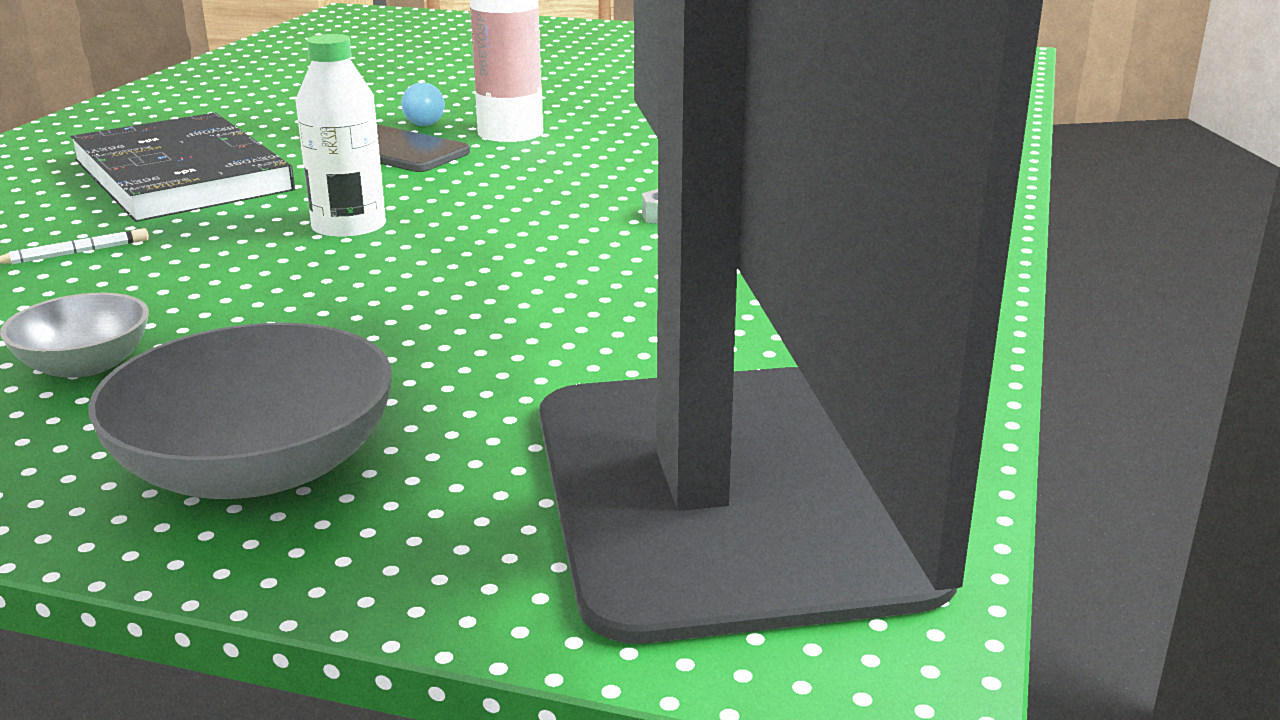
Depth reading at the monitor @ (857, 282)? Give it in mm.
400
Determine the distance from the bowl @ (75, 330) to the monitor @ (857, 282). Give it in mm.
563
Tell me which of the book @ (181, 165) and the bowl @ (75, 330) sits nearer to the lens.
bowl
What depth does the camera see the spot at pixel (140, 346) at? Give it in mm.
786
